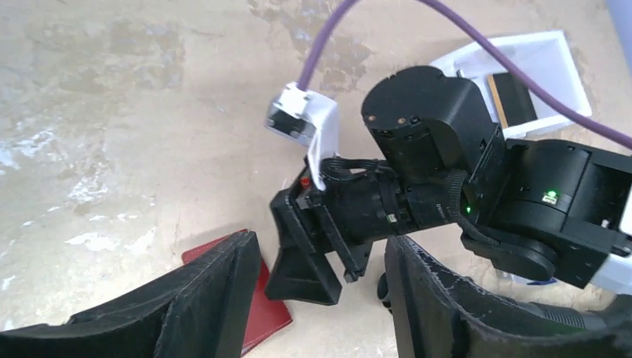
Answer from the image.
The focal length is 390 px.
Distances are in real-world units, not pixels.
Find the distance between the point at (67,267) and the point at (351,130). -> 13 inches
between the point at (497,85) and the point at (67,267) which is further from camera -> the point at (497,85)
Please determine whether the point at (591,183) is closer to the camera than the point at (334,118). Reply YES or NO. -> YES
